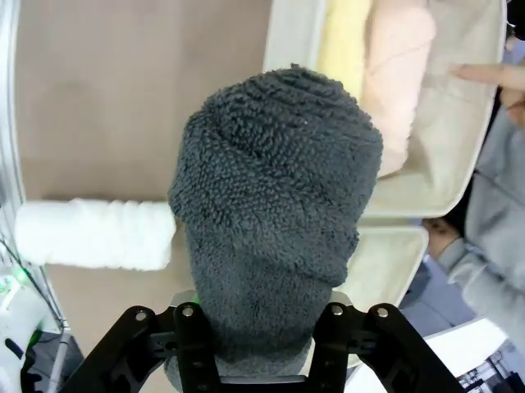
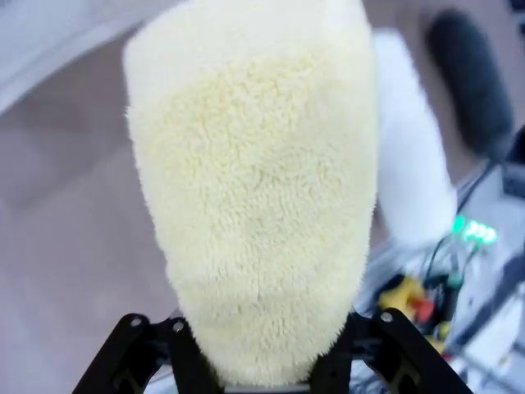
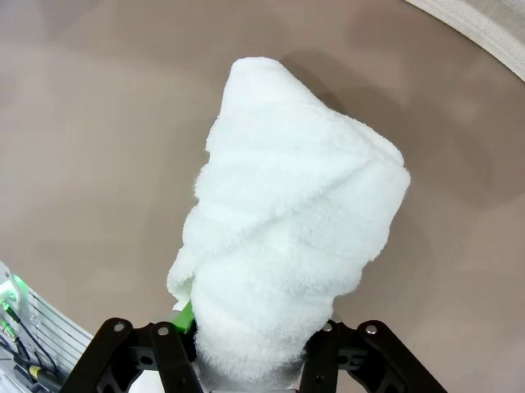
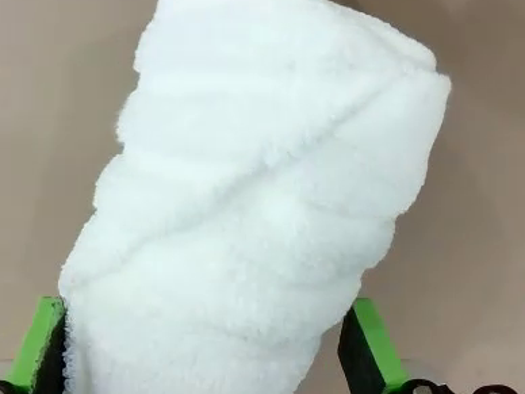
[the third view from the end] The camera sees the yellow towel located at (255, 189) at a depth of 7.6 cm.
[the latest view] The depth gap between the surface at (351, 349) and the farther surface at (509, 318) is 5.6 cm.
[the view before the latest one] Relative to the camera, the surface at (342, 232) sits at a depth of 8.6 cm.
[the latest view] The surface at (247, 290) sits 9.6 cm from the camera.
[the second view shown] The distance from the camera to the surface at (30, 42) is 18.2 cm.
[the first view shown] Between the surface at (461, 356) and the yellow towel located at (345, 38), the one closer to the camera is the yellow towel located at (345, 38).
